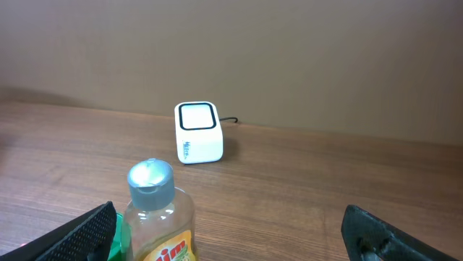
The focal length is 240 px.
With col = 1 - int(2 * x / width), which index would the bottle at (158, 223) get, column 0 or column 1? Column 1
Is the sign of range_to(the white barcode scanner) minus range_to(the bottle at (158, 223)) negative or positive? Positive
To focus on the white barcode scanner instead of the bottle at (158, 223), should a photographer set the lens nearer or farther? Farther
